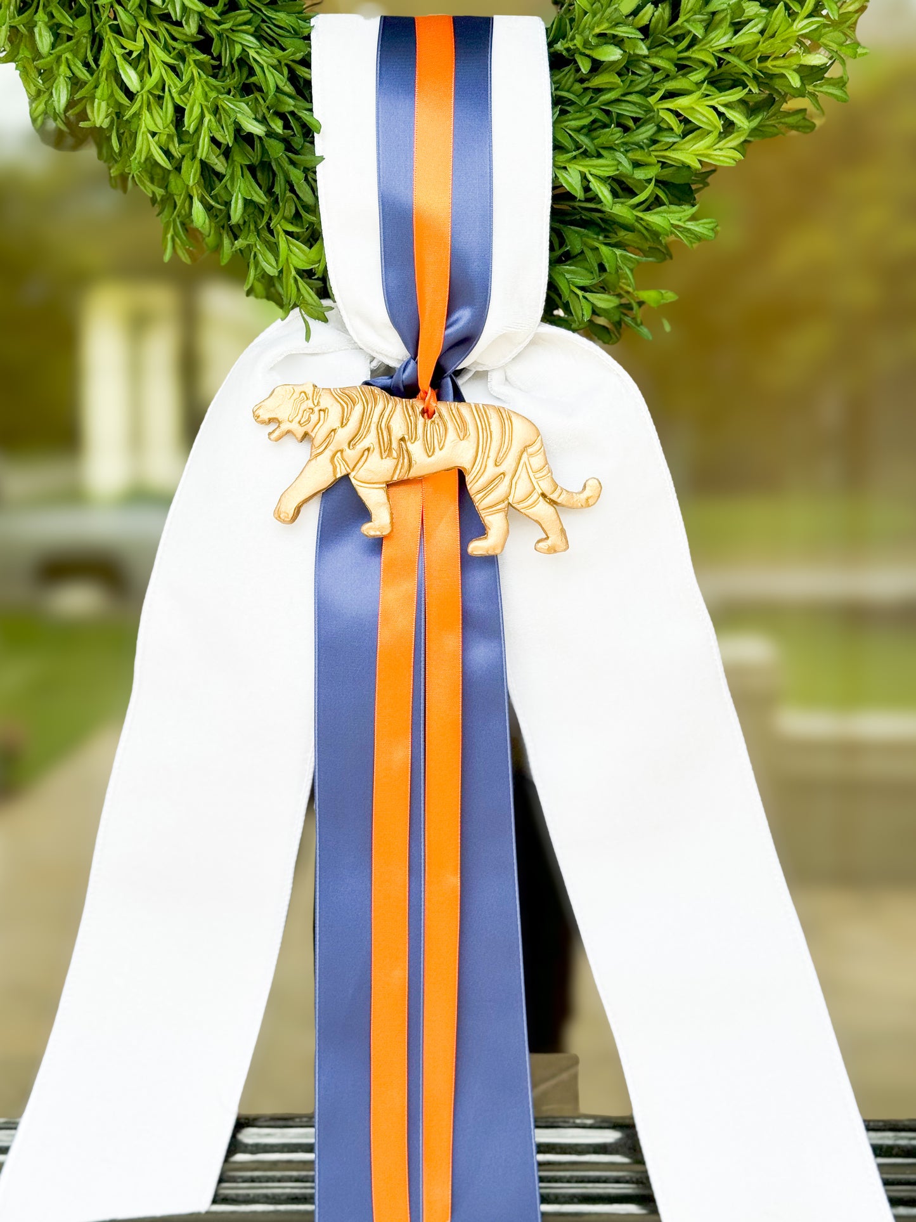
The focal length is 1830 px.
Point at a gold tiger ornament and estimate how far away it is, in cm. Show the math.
Pixel: (418, 453)
Edge pixels: (254, 417), (596, 498)
Apparent size = sqrt((596 - 254)^2 + (498 - 417)^2) = 351 px
Real size ≈ 14.5 cm
Distance from the camera = focal length * real size / apparent size = 1830 * 14.5 / 351 = 75.6 cm
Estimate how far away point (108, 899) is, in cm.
78.3
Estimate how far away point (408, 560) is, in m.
0.769
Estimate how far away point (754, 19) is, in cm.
74.8
